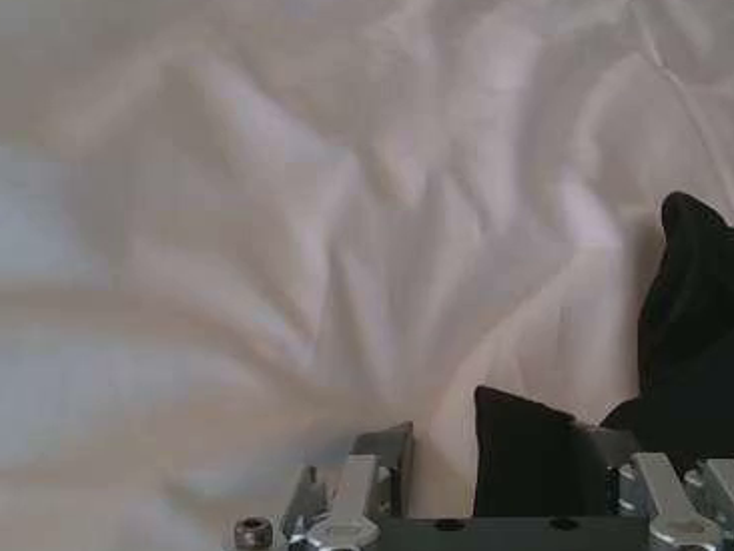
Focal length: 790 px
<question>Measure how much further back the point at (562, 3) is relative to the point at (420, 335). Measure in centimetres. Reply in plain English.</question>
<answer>The point at (562, 3) sits deeper in the scene than the point at (420, 335), by 41.5 cm.</answer>
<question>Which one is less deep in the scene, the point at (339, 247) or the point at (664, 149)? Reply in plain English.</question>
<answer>Between the point at (339, 247) and the point at (664, 149), the one more in the foreground is the point at (339, 247).</answer>
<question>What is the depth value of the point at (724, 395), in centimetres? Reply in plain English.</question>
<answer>The point at (724, 395) is at a depth of 24.2 cm.</answer>
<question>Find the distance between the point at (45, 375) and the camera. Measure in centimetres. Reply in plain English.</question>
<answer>Measured from the camera, the point at (45, 375) is 18.7 cm away.</answer>
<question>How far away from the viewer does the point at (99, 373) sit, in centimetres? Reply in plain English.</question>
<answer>In camera coordinates, the point at (99, 373) has a depth of 19.2 cm.</answer>
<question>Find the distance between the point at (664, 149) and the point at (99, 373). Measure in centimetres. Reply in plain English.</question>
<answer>In the real scene, the point at (664, 149) and the point at (99, 373) are separated by 34.7 cm, point to point.</answer>
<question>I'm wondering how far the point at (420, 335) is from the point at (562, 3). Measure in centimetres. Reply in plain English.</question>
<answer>Measured in 3D, the distance from the point at (562, 3) to the point at (420, 335) is 50.4 cm.</answer>
